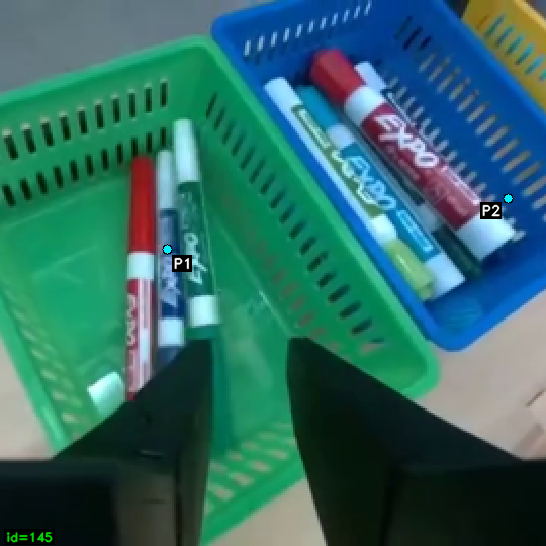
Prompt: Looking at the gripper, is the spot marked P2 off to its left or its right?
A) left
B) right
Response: B

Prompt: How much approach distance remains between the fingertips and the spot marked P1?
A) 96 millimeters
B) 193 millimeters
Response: A

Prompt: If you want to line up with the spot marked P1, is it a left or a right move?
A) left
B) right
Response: A

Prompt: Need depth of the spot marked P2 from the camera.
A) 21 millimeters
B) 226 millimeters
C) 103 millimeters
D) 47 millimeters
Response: B

